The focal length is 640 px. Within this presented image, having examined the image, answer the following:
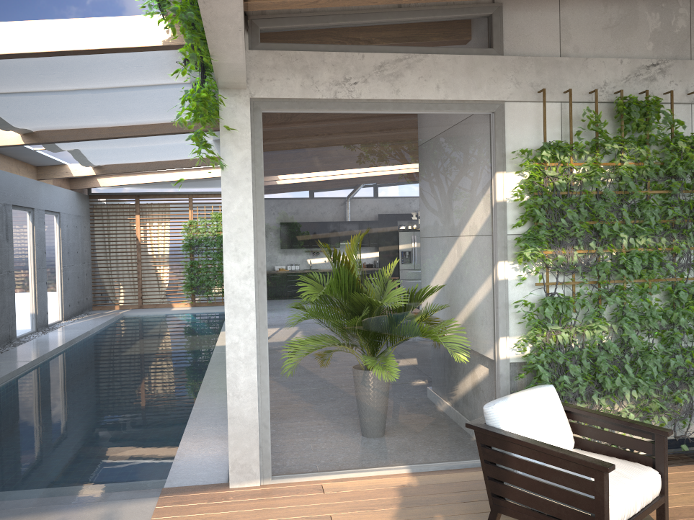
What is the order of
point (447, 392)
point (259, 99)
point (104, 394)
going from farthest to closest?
point (104, 394) > point (447, 392) > point (259, 99)

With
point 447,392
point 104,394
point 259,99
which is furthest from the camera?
point 104,394

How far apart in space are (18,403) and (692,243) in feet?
23.0

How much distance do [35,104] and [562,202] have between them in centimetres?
650

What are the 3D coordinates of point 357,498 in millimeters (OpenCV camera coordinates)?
(70, 1540, 4136)

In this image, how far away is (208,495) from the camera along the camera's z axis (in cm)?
426

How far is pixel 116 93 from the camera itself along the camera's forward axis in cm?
781

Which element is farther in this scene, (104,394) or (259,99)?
(104,394)

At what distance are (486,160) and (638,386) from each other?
6.57 feet

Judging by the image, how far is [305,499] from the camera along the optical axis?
4150 mm

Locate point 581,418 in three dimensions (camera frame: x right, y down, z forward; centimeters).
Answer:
(141, 95, 384)

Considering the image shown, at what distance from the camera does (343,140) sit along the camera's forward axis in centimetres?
448

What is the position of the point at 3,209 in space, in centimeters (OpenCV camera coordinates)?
(-600, -87, 1120)

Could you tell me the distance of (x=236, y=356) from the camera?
4.36 metres

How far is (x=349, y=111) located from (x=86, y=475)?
3.40 meters

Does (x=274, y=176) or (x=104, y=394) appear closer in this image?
(x=274, y=176)

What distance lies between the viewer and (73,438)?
5.92 meters

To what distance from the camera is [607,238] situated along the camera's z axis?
451 cm

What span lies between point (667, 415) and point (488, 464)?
6.78ft

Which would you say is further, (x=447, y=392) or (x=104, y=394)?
(x=104, y=394)

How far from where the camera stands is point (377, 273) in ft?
14.9

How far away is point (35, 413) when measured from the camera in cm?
686

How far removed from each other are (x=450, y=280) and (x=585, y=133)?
150 cm
